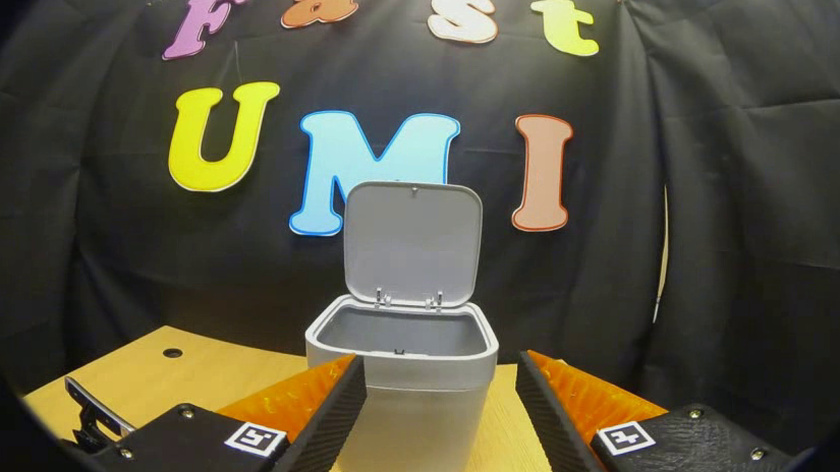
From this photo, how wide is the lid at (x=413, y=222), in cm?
About 18.8 centimetres across.

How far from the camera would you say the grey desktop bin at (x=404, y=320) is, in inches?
Roughly 17.7 inches from the viewpoint.

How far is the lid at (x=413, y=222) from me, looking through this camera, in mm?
I'd say 434 millimetres.

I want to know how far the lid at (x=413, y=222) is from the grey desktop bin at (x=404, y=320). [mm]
About 164 millimetres apart.

